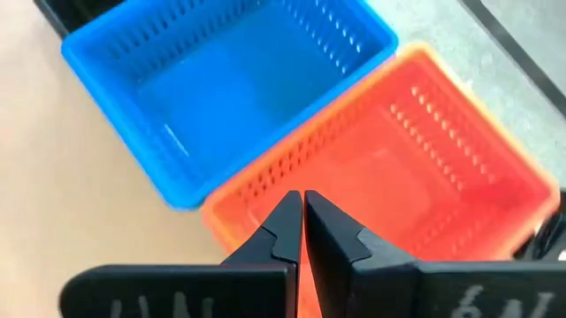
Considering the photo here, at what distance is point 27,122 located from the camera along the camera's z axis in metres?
0.26

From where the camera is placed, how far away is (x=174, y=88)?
0.27 metres

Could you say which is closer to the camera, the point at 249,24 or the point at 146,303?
the point at 146,303

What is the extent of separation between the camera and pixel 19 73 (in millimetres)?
267

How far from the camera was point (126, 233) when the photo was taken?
24.3cm

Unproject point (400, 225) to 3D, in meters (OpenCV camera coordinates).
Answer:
(0.101, 0.056, 0.245)

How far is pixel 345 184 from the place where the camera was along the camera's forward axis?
0.25m

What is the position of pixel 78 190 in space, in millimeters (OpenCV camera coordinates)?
(-178, 26, 248)

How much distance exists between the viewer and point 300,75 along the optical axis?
0.28m

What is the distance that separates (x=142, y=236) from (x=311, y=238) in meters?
0.20

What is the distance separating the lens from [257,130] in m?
0.26

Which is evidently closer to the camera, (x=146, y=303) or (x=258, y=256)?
(x=146, y=303)

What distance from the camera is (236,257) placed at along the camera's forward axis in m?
0.06

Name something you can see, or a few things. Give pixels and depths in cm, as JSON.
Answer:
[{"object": "orange-red basket", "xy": [398, 168], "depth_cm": 25.4}]

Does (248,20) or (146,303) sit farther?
(248,20)

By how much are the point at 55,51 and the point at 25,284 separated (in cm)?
21.0

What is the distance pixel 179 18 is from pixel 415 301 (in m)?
0.27

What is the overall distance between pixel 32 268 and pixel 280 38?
29.7 centimetres
